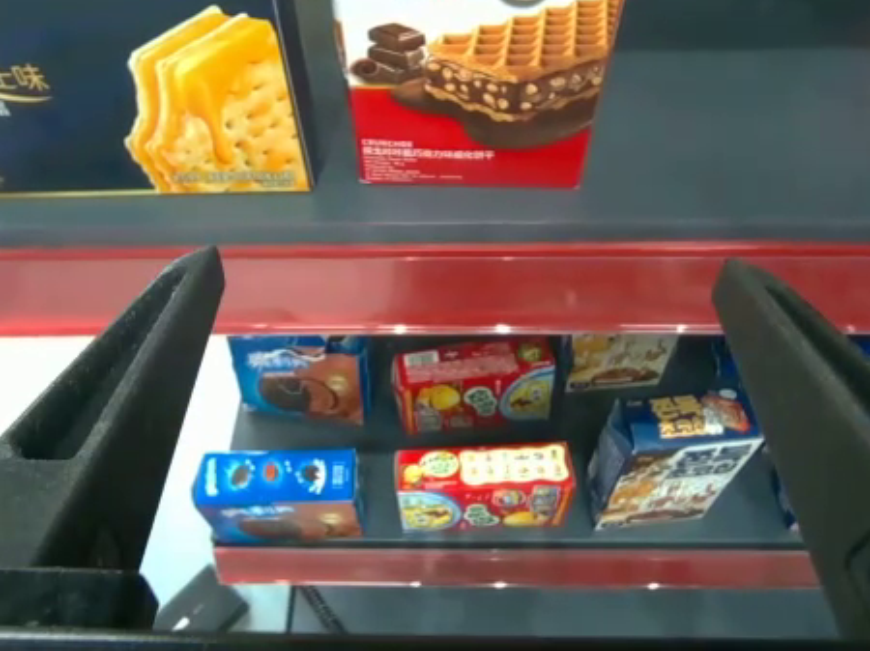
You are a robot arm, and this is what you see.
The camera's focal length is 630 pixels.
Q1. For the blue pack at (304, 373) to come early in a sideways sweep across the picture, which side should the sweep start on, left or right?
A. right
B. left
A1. B

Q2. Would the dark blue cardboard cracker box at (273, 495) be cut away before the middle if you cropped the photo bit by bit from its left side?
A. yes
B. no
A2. A

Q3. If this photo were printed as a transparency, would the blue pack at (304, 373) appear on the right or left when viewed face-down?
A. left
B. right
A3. B

